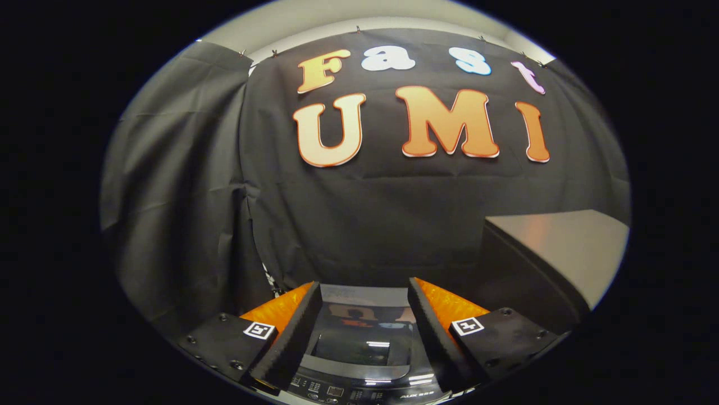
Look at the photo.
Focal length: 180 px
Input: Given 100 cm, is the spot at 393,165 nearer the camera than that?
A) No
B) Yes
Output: B)
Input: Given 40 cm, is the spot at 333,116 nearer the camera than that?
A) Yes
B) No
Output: B)
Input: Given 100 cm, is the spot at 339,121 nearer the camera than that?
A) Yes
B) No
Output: A)
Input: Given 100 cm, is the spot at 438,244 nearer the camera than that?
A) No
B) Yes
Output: B)
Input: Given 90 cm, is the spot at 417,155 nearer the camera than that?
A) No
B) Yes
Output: B)
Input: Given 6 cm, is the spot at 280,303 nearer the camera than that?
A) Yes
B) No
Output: B)
